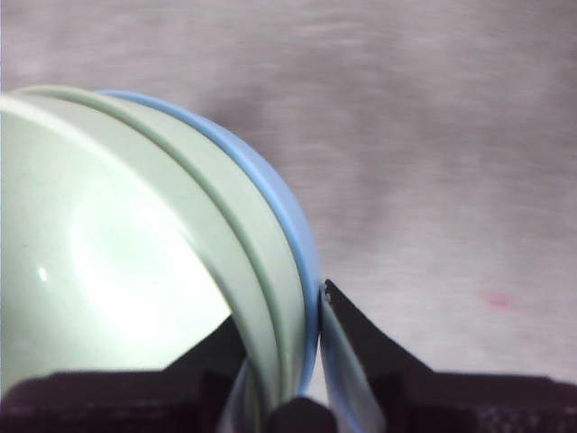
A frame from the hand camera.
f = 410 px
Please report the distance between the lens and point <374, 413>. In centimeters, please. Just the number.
7.1

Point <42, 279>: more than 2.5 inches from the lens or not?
yes

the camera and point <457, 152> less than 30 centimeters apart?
yes

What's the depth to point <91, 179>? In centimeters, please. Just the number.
13.7

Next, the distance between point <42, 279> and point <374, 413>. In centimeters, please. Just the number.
13.1

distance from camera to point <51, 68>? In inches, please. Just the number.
11.4

